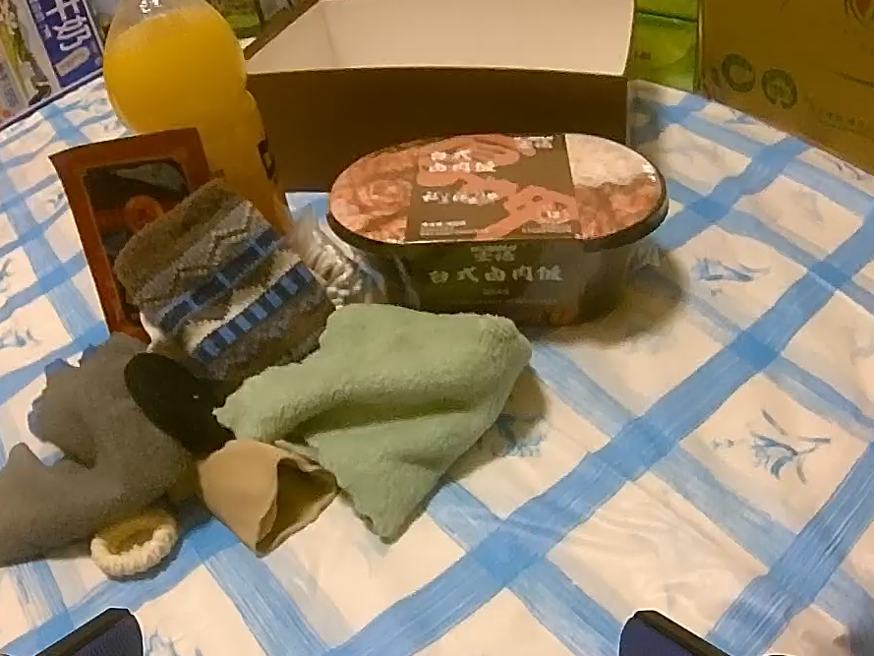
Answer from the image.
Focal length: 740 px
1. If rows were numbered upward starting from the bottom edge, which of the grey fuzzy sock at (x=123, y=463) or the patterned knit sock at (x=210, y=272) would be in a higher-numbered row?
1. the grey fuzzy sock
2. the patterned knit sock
2
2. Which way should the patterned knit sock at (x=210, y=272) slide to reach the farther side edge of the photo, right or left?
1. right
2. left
1
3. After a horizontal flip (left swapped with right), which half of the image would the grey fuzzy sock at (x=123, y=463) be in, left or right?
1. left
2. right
2
